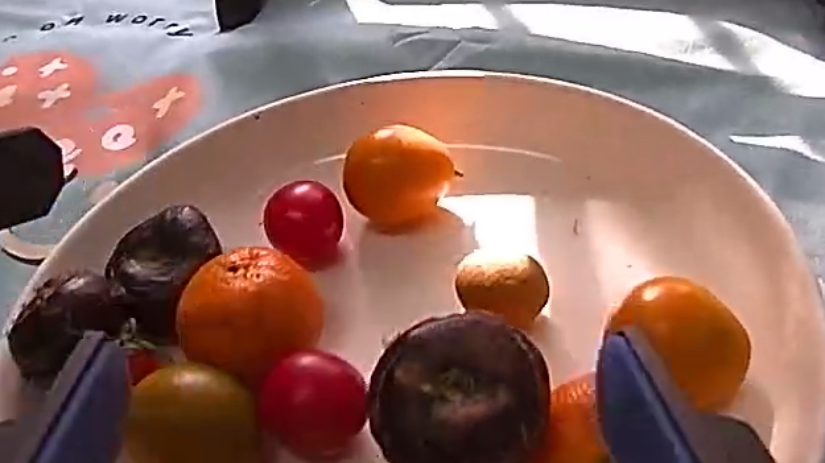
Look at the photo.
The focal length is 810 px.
If I drag the red tomato at (309, 401) straight toward the small yellow fruit at (493, 282), which way does it move in the image, right or left? -> Right
After a pan to centre the white plate at (588, 181) that goes twice as far as needed, on which side of centre does the white plate at (588, 181) end up, right or left? -> Left
When the wrist drifts right in the image from above the small yellow fruit at (493, 282), is it going toward or away from the red tomato at (309, 401)? -> Away from
